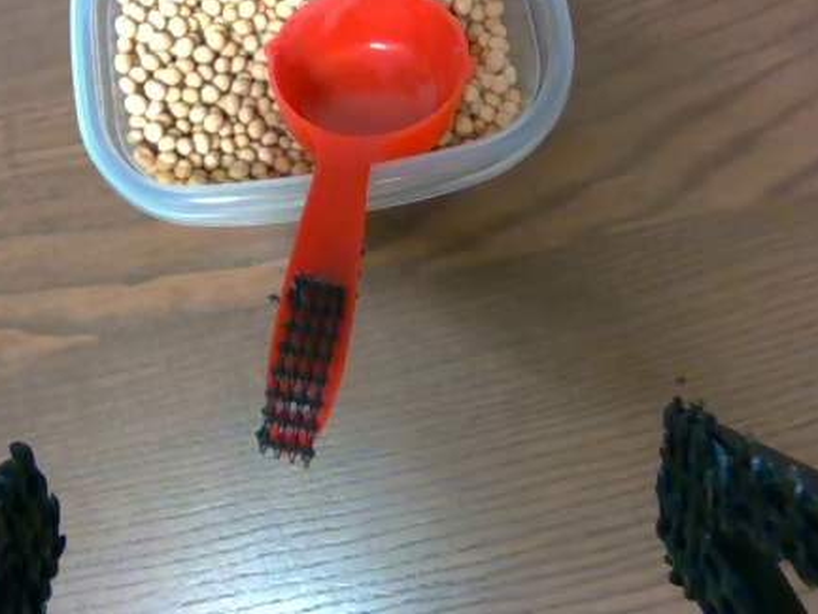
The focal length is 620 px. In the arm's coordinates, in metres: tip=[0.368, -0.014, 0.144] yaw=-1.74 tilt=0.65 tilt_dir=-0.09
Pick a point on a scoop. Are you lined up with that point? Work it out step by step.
Scoop: pixel (371, 65)
Going straight down, the gripper lands at: (358, 443)
Error right in the image ≈ 0.006 m
Error up in the image ≈ 0.132 m
Image right, in the arm's axes = (cos(yaw), sin(yaw)) = (cos(-1.74), sin(-1.74)) = (-0.168, -0.986)
Image up, in the arm's axes = (-sin(yaw), cos(yaw)) = (0.986, -0.168)
Move = error right * image right + error up * image up = 0.006 * (-0.168, -0.986) + 0.132 * (0.986, -0.168) = (0.129, -0.028) m
New position = tip + move = (0.368, -0.014) + (0.129, -0.028) = (0.497, -0.042) m
Distance to move = sqrt(0.129^2 + (-0.028)^2) = 0.132 m
Lined up (within 0.02 m)? 0.132 >= 0.02, so no
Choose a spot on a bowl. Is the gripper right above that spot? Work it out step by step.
Bowl: pixel (261, 201)
Going straight down, the gripper lands at: (358, 443)
Error right in the image ≈ -0.028 m
Error up in the image ≈ 0.076 m
Image right, in the arm's axes = (cos(yaw), sin(yaw)) = (cos(-1.74), sin(-1.74)) = (-0.168, -0.986)
Image up, in the arm's axes = (-sin(yaw), cos(yaw)) = (0.986, -0.168)
Move = error right * image right + error up * image up = -0.028 * (-0.168, -0.986) + 0.076 * (0.986, -0.168) = (0.080, 0.015) m
New position = tip + move = (0.368, -0.014) + (0.080, 0.015) = (0.448, 0.001) m
Distance to move = sqrt(0.080^2 + 0.015^2) = 0.081 m
Lined up (within 0.02 m)? 0.081 >= 0.02, so no
